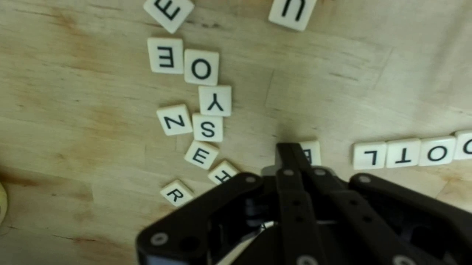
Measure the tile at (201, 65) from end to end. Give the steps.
Actual span: about 1.9 cm
Edges: (199, 84), (203, 50)
Apparent span = sqrt((203 - 199)^2 + (84 - 50)^2) = 34 px
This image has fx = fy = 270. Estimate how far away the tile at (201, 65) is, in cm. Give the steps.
Depth = focal length * actual span / apparent span = 270 * 1.9 / 34 = 15.1 cm
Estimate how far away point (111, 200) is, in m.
0.216
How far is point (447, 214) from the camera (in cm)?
9.7
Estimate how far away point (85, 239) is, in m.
0.248
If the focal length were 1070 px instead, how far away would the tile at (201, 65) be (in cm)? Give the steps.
Depth = focal length * actual span / apparent span = 1070 * 1.9 / 34 = 59.8 cm
